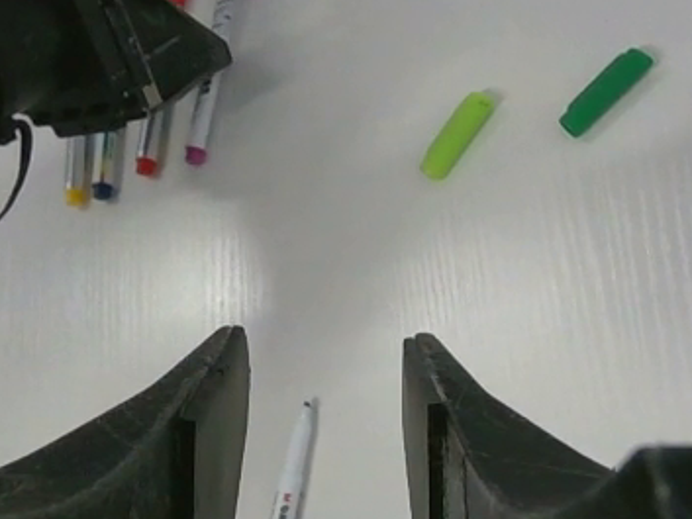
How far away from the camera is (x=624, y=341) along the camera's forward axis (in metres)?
0.29

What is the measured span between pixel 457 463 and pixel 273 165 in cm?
29.9

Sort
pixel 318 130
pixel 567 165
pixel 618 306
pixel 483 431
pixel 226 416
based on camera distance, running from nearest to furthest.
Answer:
pixel 483 431, pixel 226 416, pixel 618 306, pixel 567 165, pixel 318 130

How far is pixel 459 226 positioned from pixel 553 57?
3.27 inches

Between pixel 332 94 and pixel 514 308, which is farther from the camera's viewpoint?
pixel 332 94

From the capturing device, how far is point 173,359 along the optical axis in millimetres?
379

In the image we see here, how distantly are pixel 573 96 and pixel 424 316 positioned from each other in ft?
0.36

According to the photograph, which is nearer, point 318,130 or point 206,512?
point 206,512

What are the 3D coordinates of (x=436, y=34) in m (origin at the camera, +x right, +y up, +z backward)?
(0.042, 0.105, -0.358)

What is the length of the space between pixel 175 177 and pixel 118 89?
0.310 ft

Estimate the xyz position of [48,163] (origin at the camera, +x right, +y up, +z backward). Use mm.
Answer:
(-176, 57, -456)

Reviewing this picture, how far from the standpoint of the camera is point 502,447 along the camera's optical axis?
0.09 m

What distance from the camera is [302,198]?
0.37 meters

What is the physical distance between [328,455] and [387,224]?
104 millimetres

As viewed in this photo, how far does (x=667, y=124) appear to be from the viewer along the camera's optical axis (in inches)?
11.84

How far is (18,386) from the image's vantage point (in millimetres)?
421

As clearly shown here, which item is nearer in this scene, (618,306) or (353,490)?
(618,306)

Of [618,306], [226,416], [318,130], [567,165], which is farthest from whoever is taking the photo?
[318,130]

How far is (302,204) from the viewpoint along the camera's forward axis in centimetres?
36.7

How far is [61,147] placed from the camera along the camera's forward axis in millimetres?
453

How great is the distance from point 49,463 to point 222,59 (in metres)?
0.34

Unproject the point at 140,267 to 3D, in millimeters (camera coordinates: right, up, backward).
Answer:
(-107, -4, -404)

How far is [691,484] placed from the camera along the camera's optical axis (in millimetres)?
38
